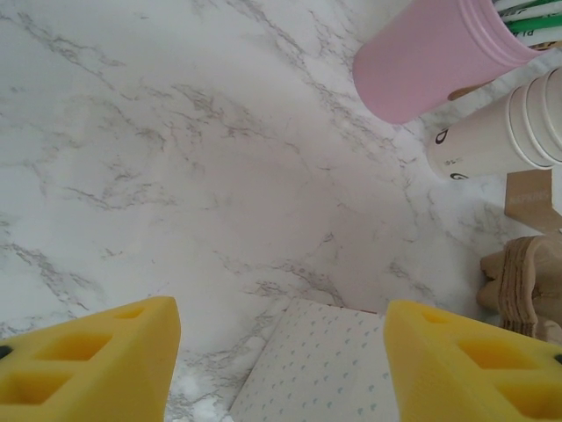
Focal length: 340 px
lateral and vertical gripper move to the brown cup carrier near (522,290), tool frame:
25 cm to the right / 17 cm down
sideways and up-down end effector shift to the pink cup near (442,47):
13 cm to the right / 5 cm up
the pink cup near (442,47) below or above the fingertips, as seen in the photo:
above
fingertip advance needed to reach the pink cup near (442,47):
26 cm
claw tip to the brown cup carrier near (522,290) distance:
36 cm
